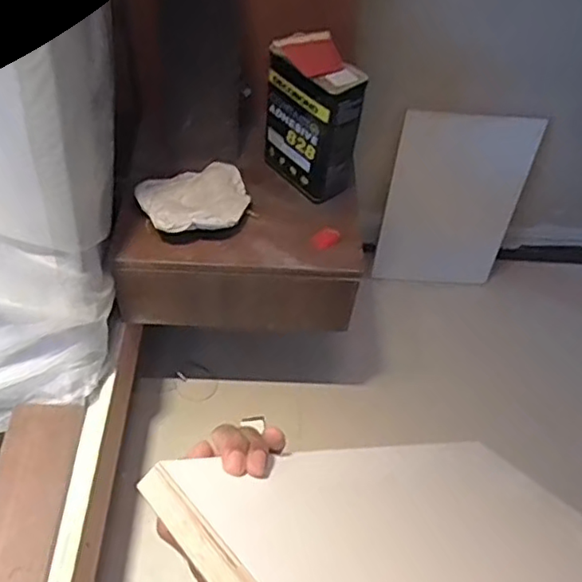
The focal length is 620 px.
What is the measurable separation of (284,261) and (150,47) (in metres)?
0.490

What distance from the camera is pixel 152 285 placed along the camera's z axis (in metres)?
1.076

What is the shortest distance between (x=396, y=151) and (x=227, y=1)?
575mm

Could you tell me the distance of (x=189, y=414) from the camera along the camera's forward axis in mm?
1418

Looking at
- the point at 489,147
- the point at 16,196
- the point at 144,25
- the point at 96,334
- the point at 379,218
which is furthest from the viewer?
the point at 379,218

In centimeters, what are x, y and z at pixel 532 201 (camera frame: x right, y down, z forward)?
(62.1, -23.0, 158.2)

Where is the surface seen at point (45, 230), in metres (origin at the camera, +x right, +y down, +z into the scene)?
(-0.345, -0.085, 0.868)

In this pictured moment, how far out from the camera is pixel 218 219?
1.050 meters

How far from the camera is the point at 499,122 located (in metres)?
1.410

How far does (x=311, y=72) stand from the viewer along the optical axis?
98.7 centimetres

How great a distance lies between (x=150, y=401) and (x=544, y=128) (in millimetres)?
1082

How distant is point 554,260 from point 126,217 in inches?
47.26

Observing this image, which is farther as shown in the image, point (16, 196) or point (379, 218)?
point (379, 218)

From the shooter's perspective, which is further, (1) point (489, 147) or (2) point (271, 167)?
(1) point (489, 147)

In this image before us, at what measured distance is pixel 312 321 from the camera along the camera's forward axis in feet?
3.954

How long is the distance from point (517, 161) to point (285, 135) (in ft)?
2.160

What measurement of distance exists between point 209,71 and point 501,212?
855mm

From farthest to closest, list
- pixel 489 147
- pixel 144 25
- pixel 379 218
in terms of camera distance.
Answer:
pixel 379 218 > pixel 489 147 > pixel 144 25

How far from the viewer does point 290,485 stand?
56.7cm

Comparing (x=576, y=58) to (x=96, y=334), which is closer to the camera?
(x=96, y=334)

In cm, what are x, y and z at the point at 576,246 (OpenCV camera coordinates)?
(77.9, -12.1, 168.4)

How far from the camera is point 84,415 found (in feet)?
3.519

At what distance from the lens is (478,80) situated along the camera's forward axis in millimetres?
1391
